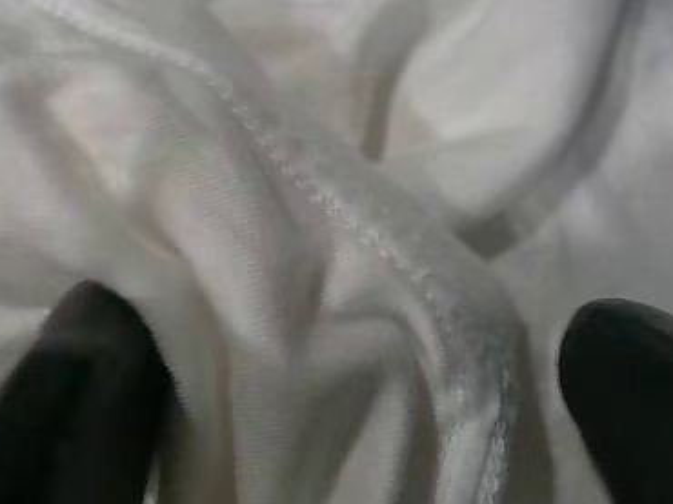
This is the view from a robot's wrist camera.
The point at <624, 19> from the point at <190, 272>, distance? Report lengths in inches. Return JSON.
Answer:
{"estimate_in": 4}
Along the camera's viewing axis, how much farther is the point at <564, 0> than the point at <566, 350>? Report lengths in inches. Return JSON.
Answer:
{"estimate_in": 1}
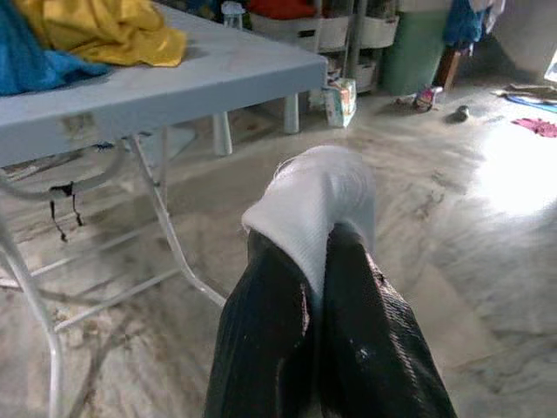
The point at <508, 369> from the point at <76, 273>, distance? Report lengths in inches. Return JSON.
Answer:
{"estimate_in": 50}
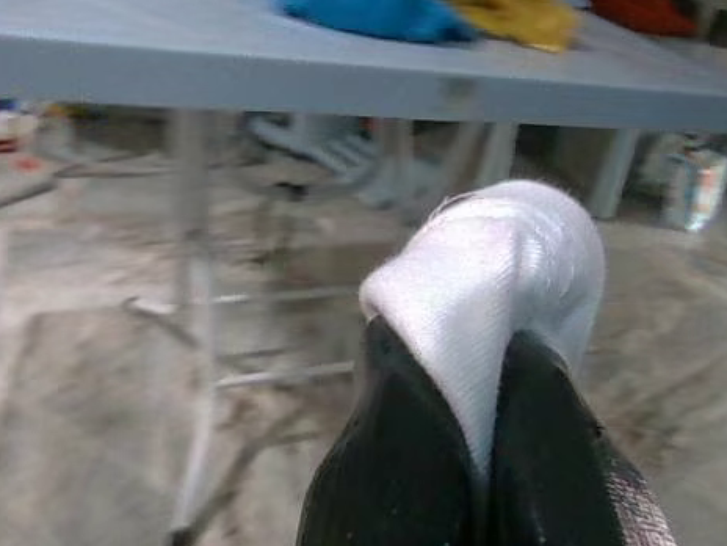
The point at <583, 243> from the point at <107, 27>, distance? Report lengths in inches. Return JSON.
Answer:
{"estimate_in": 18}
